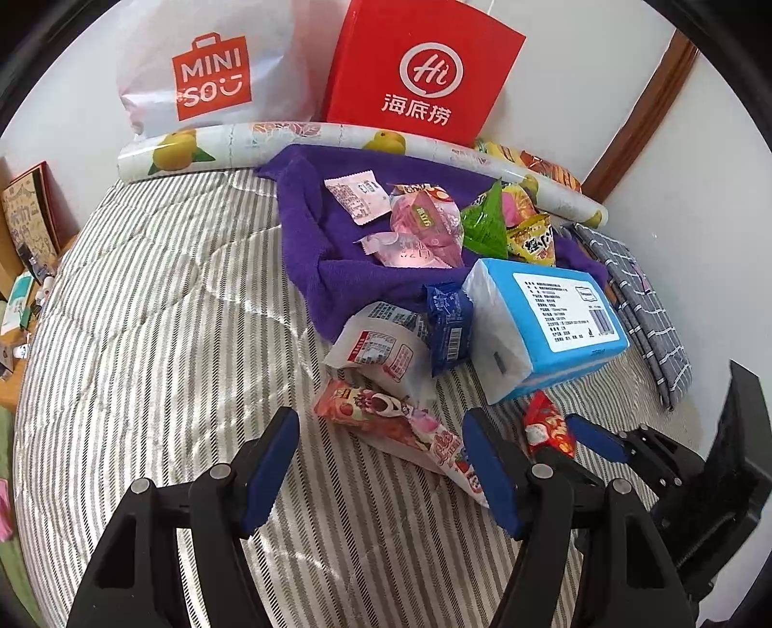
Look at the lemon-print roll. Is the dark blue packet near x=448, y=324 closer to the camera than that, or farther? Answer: closer
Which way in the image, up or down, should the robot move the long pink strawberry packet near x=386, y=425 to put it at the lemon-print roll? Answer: up
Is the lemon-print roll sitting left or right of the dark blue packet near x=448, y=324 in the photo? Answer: left
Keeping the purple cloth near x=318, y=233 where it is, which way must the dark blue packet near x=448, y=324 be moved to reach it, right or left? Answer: left
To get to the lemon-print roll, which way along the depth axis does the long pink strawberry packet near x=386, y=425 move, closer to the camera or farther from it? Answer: farther
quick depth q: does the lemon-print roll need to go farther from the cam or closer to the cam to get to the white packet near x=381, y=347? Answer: closer
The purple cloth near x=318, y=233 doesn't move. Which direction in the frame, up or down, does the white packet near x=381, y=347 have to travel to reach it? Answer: up
